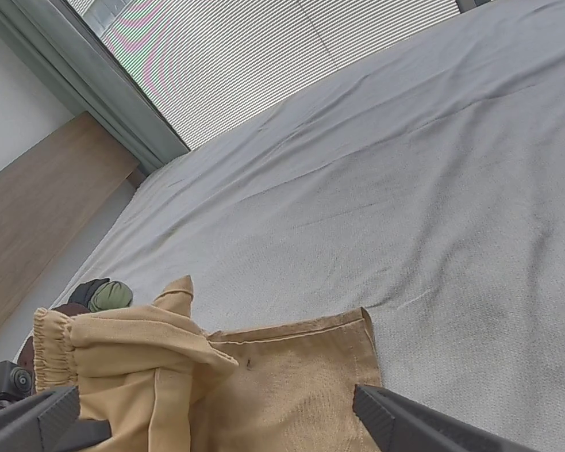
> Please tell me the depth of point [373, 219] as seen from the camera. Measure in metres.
0.37
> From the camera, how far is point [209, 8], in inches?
40
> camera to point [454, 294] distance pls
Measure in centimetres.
25
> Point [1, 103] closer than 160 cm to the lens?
yep
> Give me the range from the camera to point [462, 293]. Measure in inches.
10
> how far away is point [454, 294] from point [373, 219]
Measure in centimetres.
15
